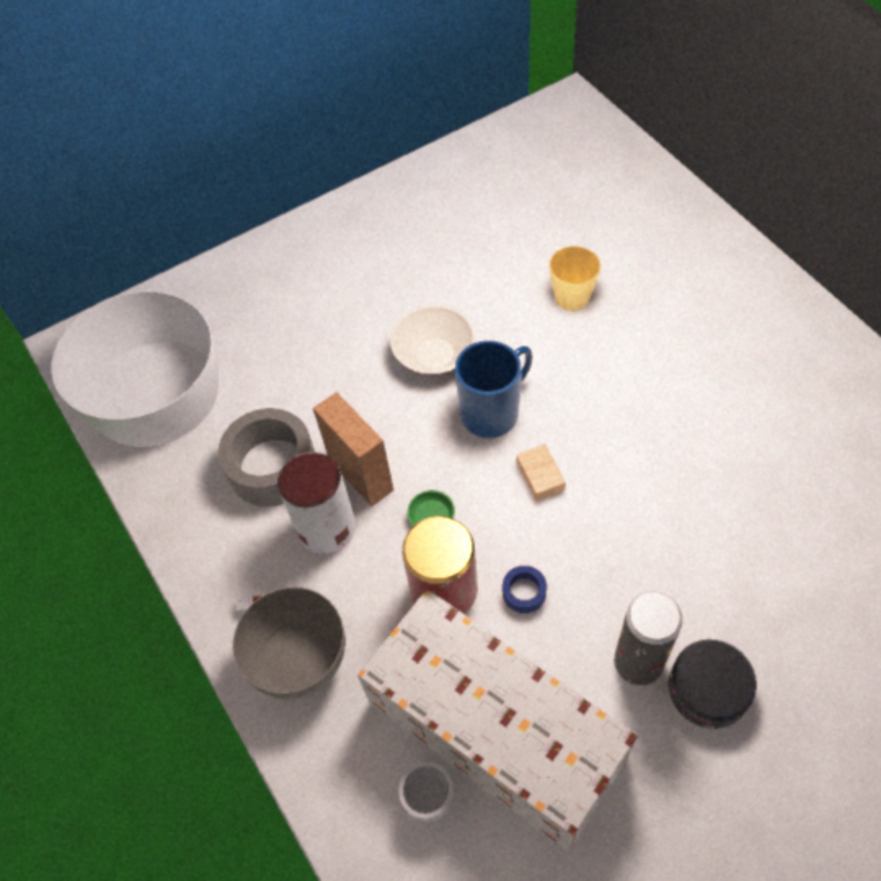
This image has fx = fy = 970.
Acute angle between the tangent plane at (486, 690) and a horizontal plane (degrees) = 0 deg
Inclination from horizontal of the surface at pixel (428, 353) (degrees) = 1 deg
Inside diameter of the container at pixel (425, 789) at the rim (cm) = 4.4 centimetres
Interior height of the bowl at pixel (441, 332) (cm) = 3.2 centimetres
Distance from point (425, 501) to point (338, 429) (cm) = 14.3 centimetres
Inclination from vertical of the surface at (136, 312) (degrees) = 8 deg
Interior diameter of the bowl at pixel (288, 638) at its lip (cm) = 11.0 centimetres
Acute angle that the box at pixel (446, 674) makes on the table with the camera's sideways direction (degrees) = 38 deg
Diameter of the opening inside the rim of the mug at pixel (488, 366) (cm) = 6.8 centimetres
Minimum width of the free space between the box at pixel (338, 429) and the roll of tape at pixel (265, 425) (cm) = 1.3 centimetres
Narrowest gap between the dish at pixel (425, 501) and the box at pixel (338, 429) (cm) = 2.9 centimetres
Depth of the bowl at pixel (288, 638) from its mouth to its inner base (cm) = 5.5 centimetres
